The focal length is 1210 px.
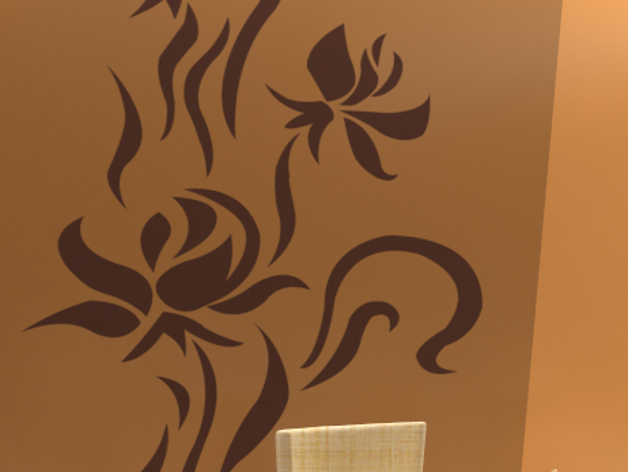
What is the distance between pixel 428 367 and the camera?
5.31m

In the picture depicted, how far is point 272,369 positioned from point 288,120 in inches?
39.5

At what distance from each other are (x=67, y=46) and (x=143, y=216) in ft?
2.16

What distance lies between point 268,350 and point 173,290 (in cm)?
48

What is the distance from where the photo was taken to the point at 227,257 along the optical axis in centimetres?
480

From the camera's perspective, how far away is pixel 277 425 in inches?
194

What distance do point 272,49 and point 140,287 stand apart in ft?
3.53

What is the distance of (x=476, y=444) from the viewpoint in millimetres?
5472

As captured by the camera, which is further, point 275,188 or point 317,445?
point 275,188

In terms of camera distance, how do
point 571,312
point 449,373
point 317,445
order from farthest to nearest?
point 571,312 > point 449,373 > point 317,445

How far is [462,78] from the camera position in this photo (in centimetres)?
535

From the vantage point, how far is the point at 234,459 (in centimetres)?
484

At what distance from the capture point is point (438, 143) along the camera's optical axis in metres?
5.30

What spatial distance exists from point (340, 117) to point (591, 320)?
67.8 inches

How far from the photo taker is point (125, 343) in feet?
15.1

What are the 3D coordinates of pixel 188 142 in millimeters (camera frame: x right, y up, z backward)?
(-470, 352, -4697)

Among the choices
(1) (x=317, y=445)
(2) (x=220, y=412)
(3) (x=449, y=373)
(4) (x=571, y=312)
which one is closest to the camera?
(1) (x=317, y=445)

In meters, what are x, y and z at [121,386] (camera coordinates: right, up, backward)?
(-0.71, -0.57, -4.59)

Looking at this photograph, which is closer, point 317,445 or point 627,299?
point 317,445

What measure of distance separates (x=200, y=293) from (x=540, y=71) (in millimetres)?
1969

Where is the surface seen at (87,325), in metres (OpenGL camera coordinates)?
(-0.82, -0.33, -4.52)

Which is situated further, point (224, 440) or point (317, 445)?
point (224, 440)

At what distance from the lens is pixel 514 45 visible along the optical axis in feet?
18.0
